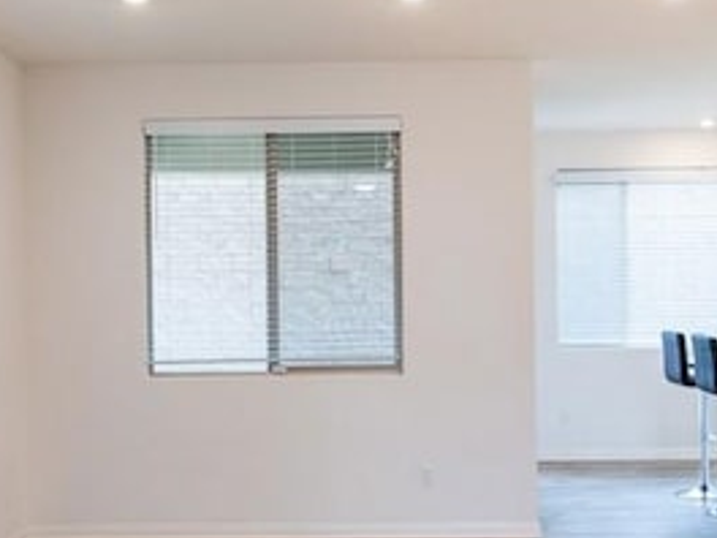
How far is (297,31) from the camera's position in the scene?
497 centimetres

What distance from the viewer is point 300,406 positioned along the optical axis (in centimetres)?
565

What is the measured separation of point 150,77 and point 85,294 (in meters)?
1.29

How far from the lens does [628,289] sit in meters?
8.22

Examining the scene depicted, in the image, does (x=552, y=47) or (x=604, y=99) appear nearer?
(x=552, y=47)

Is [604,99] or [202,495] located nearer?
[202,495]

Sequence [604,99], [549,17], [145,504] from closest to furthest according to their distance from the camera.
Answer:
1. [549,17]
2. [145,504]
3. [604,99]

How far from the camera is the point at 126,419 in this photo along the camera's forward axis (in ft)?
18.5

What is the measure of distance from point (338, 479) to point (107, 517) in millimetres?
1324

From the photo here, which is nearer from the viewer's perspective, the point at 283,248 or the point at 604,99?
the point at 283,248

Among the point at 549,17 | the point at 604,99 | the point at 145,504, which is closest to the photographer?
the point at 549,17

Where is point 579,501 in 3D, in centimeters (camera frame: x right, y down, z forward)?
(143, 151, 650)

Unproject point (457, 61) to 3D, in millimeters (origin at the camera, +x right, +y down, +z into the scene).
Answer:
(549, -1157, 5646)

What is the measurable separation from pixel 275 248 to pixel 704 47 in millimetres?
2568

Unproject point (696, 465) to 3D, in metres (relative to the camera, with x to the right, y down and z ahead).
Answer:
(2.63, 1.54, 7.85)

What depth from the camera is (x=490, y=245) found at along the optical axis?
5640 mm

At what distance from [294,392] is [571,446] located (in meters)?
3.35

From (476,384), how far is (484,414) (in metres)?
0.17

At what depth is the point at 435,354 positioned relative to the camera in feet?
18.5

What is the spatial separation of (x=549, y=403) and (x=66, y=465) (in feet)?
13.5

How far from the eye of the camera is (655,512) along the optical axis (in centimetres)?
619

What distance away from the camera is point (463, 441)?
563 centimetres

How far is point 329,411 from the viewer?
565 centimetres
